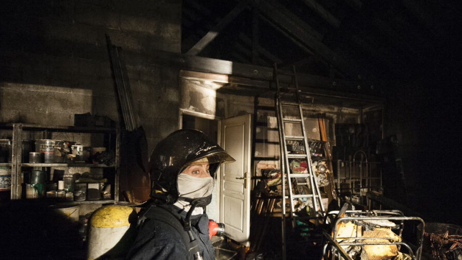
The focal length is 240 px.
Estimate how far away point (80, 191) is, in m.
3.497
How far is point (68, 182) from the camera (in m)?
3.539
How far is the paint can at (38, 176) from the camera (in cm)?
332.8
